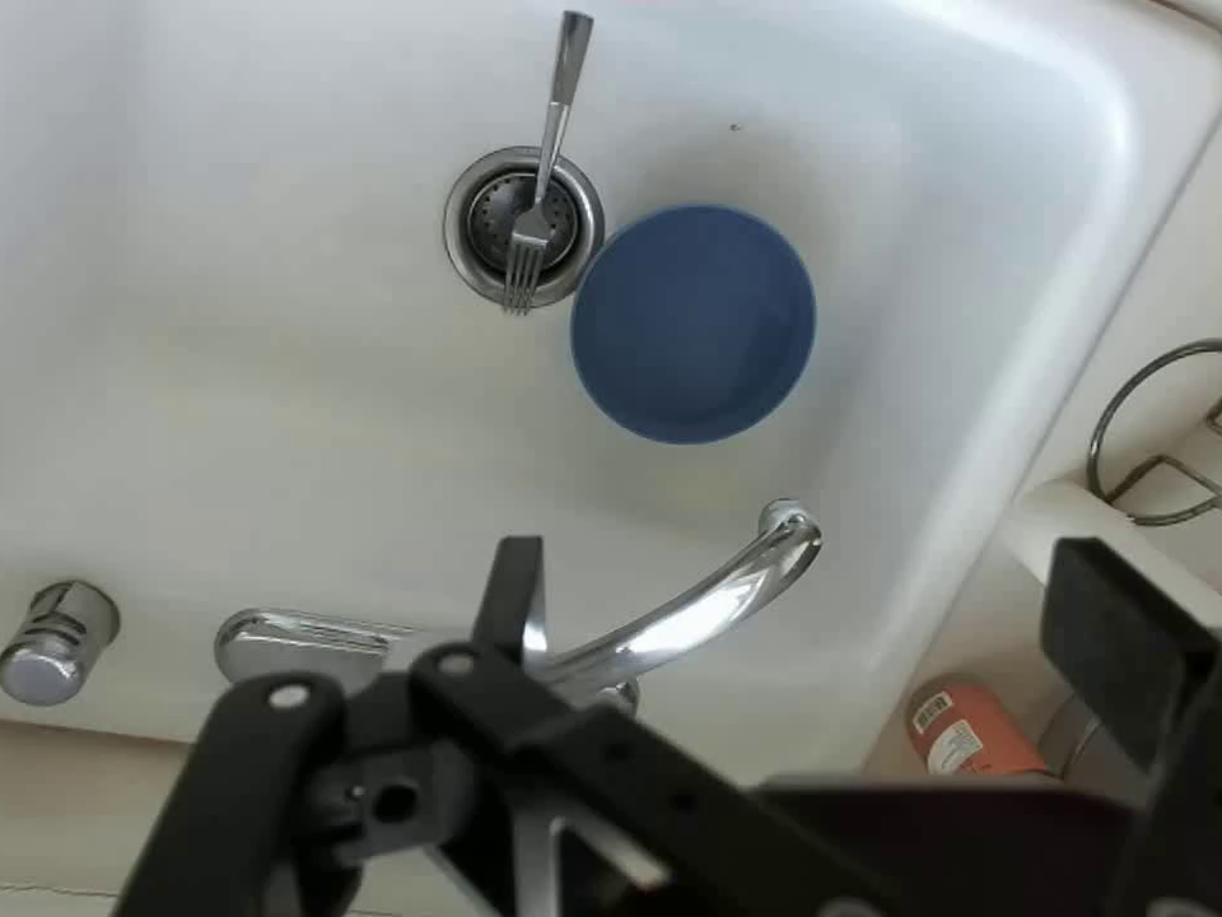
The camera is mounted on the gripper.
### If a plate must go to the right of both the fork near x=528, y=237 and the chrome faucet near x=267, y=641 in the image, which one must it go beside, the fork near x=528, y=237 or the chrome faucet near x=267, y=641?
The fork

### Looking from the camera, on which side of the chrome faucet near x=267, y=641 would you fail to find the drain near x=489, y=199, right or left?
Left

